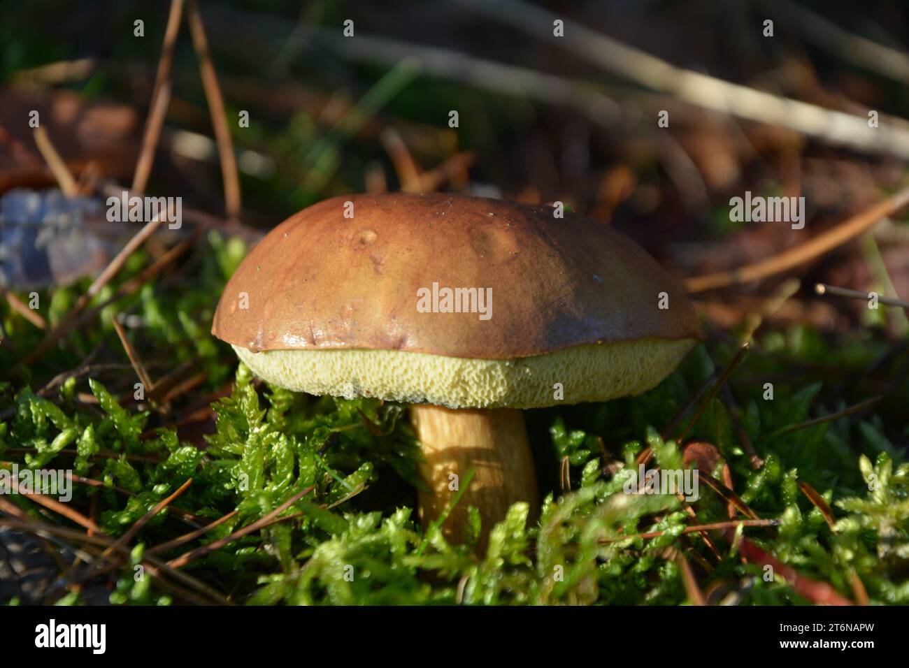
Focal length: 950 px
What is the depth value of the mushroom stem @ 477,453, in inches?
approximately 7.4 inches
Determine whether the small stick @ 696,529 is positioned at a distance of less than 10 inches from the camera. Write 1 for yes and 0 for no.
1
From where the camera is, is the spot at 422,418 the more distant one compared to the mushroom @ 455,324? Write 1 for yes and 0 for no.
1
